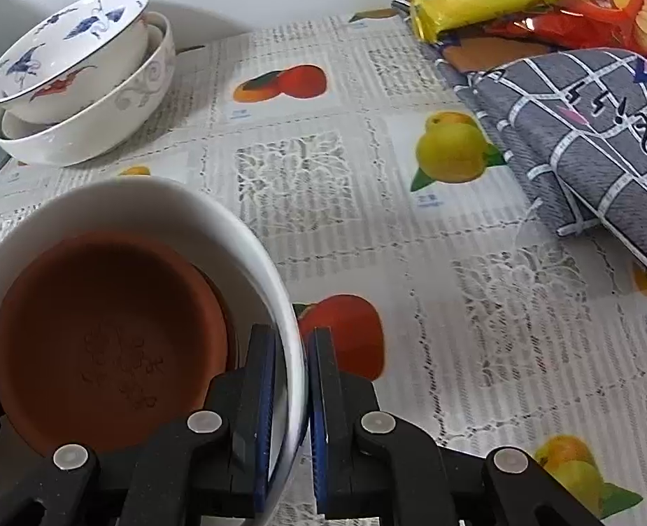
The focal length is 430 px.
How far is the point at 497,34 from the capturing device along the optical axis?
13.46 inches

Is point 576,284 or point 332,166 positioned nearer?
point 576,284

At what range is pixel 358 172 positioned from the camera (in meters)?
0.290

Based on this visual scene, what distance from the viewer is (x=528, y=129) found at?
0.782ft

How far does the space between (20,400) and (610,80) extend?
1.258 feet

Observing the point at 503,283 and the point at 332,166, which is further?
the point at 332,166

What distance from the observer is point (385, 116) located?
1.030 ft

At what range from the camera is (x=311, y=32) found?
40.1cm

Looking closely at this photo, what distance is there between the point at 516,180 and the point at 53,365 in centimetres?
28.6

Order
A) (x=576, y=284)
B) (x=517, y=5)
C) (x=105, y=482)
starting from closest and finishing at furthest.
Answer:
(x=105, y=482) → (x=576, y=284) → (x=517, y=5)

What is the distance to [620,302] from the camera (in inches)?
8.48

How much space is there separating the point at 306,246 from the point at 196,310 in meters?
0.153

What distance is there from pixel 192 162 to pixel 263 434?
0.873 feet

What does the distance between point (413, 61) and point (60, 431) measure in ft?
1.240

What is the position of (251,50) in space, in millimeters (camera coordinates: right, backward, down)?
(-71, -398, -216)

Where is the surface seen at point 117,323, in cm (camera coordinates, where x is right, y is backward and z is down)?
(-6.6, -12.7, 2.1)

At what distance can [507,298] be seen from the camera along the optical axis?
0.229 metres

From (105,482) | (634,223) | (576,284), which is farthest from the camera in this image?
(576,284)

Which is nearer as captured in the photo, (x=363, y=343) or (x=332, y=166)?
(x=363, y=343)

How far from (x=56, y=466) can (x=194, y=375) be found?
0.059 m

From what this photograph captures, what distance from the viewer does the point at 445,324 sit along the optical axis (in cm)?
22.8

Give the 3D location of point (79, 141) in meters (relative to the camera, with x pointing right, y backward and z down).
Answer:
(-0.189, -0.286, -0.092)

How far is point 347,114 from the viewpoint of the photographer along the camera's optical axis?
32.1 centimetres
